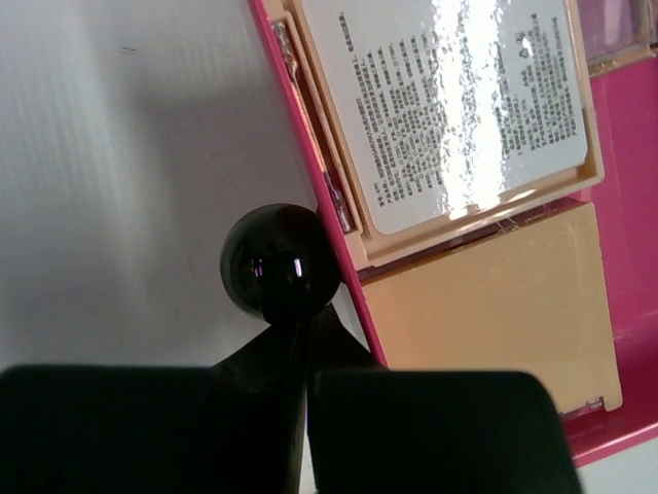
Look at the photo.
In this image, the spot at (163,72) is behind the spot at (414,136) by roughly 83 mm.
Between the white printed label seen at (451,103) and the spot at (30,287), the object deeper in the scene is the spot at (30,287).
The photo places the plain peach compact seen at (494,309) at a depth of 112 mm.
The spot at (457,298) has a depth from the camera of 111 mm.
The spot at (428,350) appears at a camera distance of 113 mm.
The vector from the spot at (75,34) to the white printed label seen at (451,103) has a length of 165 mm.
